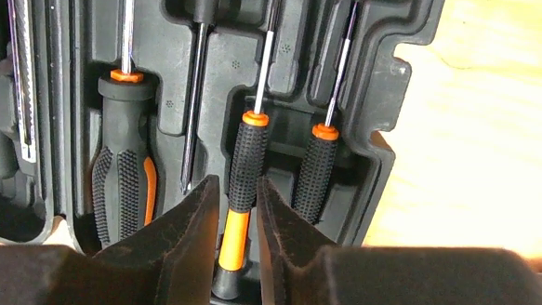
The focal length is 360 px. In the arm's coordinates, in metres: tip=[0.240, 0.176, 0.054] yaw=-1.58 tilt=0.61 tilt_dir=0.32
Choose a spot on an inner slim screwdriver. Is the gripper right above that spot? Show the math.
Inner slim screwdriver: pixel (247, 150)
Going straight down, the gripper lands at: (243, 176)
Offset right in the picture ≈ 0.001 m
Offset up in the picture ≈ 0.012 m
Picture right, in the arm's axes = (cos(yaw), sin(yaw)) = (cos(-1.58), sin(-1.58)) = (-0.009, -1.000)
Picture up, in the arm's axes = (-sin(yaw), cos(yaw)) = (1.000, -0.009)
Move = offset right × picture right + offset up × picture up = 0.001 × (-0.009, -1.000) + 0.012 × (1.000, -0.009) = (0.012, -0.001) m
New position = tip + move = (0.240, 0.176) + (0.012, -0.001) = (0.252, 0.175) m
Length of the move = √(0.012² + (-0.001)²) = 0.012 m
Lined up (within 0.02 m)? 0.012 < 0.02, so yes
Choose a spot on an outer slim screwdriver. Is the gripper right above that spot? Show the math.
Outer slim screwdriver: pixel (317, 163)
Going straight down, the gripper lands at: (243, 176)
Offset right in the picture ≈ 0.031 m
Offset up in the picture ≈ 0.008 m
Picture right, in the arm's axes = (cos(yaw), sin(yaw)) = (cos(-1.58), sin(-1.58)) = (-0.009, -1.000)
Picture up, in the arm's axes = (-sin(yaw), cos(yaw)) = (1.000, -0.009)
Move = offset right × picture right + offset up × picture up = 0.031 × (-0.009, -1.000) + 0.008 × (1.000, -0.009) = (0.008, -0.031) m
New position = tip + move = (0.240, 0.176) + (0.008, -0.031) = (0.248, 0.145) m
Length of the move = √(0.008² + (-0.031)²) = 0.032 m
Lined up (within 0.02 m)? 0.032 ≥ 0.02, so no
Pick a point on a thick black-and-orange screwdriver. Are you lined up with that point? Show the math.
Thick black-and-orange screwdriver: pixel (125, 179)
Going straight down, the gripper lands at: (243, 176)
Offset right in the picture ≈ -0.057 m
Offset up in the picture ≈ -0.006 m
Picture right, in the arm's axes = (cos(yaw), sin(yaw)) = (cos(-1.58), sin(-1.58)) = (-0.009, -1.000)
Picture up, in the arm's axes = (-sin(yaw), cos(yaw)) = (1.000, -0.009)
Move = offset right × picture right + offset up × picture up = -0.057 × (-0.009, -1.000) + (-0.006) × (1.000, -0.009) = (-0.005, 0.057) m
New position = tip + move = (0.240, 0.176) + (-0.005, 0.057) = (0.235, 0.233) m
Length of the move = √((-0.005)² + 0.057²) = 0.057 m
Lined up (within 0.02 m)? 0.057 ≥ 0.02, so no
